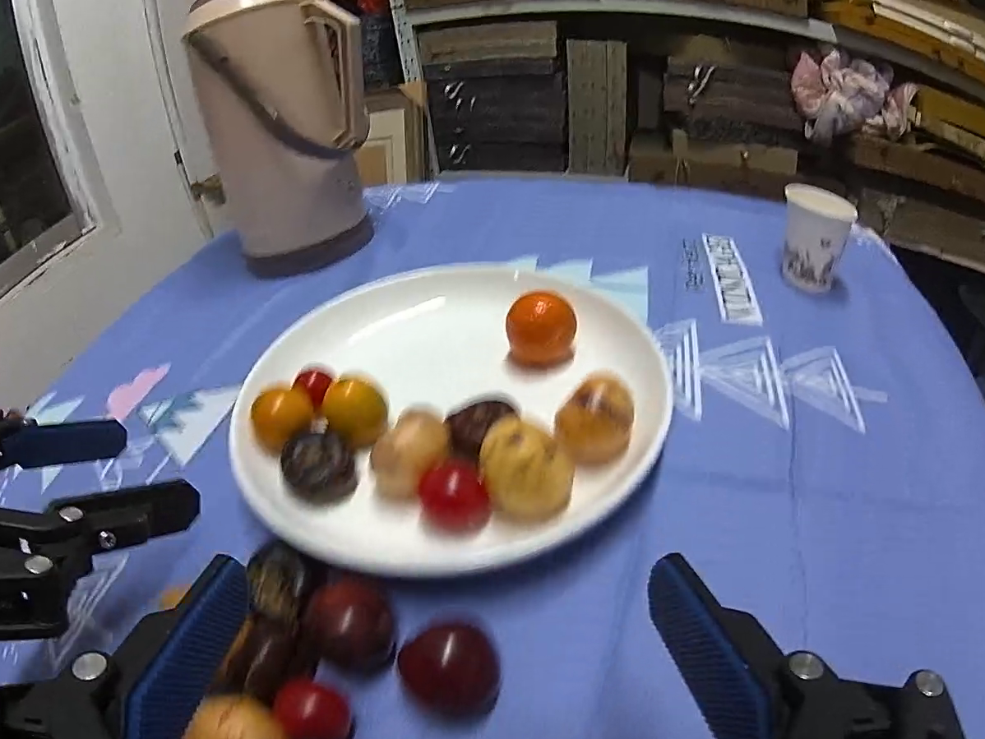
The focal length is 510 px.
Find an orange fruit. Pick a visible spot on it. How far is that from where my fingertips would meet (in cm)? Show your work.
Where the fingertips would meet: at (451, 561), depth ≈ 12.9 cm
Orange fruit: at (538, 323), depth ≈ 30.4 cm
Ahead = object depth − fingertip depth = 30.4 − 12.9 = 17.5 cm
Right of the fingertips ≈ 5.5 cm
Down from the fingertips ≈ -9.7 cm
Distance = √(ahead² + right² + down²) = √(17.5² + 5.5² + (-9.7)²) = 20.8 cm
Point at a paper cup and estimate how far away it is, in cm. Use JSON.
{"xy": [822, 219], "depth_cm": 31.4}
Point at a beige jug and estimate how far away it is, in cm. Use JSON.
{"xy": [283, 112], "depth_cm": 40.2}
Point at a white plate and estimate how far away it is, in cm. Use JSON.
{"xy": [424, 334], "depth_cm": 37.0}
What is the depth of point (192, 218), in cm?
139.7
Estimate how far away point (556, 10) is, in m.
0.941
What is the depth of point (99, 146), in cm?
102.1
